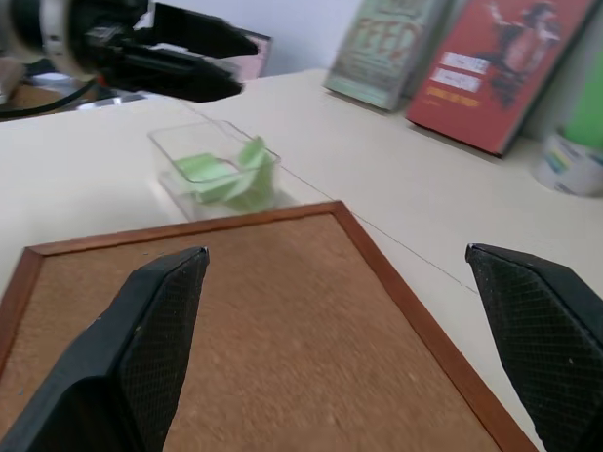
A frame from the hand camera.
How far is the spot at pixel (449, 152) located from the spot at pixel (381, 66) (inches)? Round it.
Around 9 inches
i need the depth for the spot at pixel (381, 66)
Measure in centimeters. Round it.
Around 66 centimeters
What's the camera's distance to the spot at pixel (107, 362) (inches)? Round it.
Around 2 inches
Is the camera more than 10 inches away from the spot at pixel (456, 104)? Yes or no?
Yes
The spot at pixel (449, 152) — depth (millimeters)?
Around 547 millimeters
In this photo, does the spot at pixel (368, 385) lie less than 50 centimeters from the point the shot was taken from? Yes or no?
Yes
